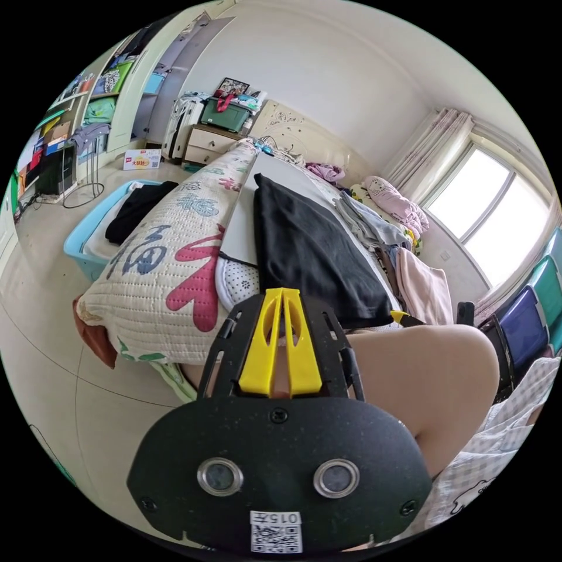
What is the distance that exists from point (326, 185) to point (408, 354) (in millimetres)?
1932

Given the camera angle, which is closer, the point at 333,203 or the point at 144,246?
the point at 144,246

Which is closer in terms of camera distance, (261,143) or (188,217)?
(188,217)

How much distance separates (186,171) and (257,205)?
186.6 centimetres

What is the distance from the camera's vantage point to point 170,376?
0.287 meters

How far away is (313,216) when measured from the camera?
38.9cm

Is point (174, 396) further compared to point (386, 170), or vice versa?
point (386, 170)

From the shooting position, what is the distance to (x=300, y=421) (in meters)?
0.044

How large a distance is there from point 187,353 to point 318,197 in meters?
0.929

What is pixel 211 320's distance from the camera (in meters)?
0.183

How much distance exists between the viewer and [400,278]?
22.18 inches

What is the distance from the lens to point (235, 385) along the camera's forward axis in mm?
61

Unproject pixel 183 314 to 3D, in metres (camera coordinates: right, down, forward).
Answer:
(-0.116, 0.032, 0.169)

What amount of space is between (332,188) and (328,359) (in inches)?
79.21

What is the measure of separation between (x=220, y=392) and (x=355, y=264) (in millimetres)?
380

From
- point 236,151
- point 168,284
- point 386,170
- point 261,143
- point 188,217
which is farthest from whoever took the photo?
point 386,170

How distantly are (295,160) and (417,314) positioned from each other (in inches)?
78.01

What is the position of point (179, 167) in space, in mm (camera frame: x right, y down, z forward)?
(-1221, -1396, 1388)

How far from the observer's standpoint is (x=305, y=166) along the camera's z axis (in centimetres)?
186.2

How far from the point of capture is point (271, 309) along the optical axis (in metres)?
0.105

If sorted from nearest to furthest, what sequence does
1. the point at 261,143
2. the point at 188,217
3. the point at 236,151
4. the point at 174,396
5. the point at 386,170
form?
the point at 188,217, the point at 174,396, the point at 236,151, the point at 261,143, the point at 386,170

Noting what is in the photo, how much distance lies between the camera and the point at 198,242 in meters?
0.220

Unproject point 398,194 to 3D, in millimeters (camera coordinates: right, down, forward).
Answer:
(1288, -1028, 1392)
